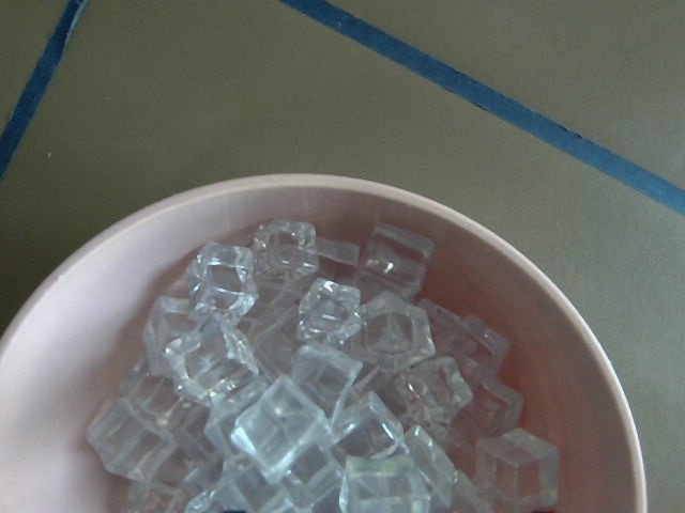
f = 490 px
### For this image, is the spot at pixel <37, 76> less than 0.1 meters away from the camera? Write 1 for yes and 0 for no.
0

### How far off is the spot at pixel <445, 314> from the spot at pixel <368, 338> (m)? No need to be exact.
They're about 0.03 meters apart.

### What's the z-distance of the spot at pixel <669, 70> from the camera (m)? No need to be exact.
About 0.23 meters from the camera.

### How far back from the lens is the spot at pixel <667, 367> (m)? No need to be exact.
Around 0.24 meters.

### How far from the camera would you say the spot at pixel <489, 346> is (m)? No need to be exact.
I'd estimate 0.19 meters.

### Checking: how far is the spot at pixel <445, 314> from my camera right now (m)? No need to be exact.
Maybe 0.19 meters.

